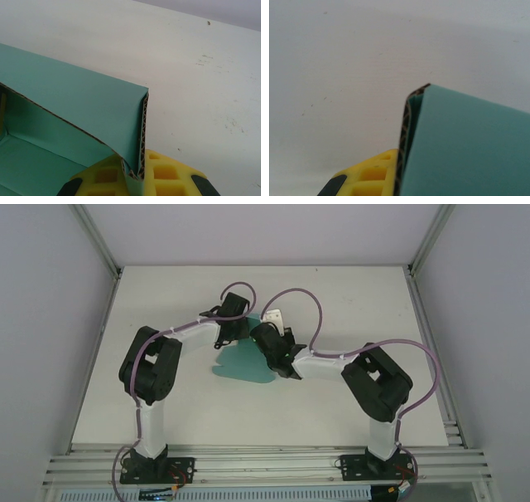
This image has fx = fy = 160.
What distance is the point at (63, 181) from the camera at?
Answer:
145 mm
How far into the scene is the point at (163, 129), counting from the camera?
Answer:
204 mm
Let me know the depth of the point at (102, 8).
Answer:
322 mm
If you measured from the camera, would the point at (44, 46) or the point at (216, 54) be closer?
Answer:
the point at (44, 46)
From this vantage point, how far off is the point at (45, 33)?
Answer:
256 mm
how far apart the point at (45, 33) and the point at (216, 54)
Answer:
310 mm
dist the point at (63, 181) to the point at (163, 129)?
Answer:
125 mm
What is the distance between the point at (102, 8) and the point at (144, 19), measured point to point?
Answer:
89 mm
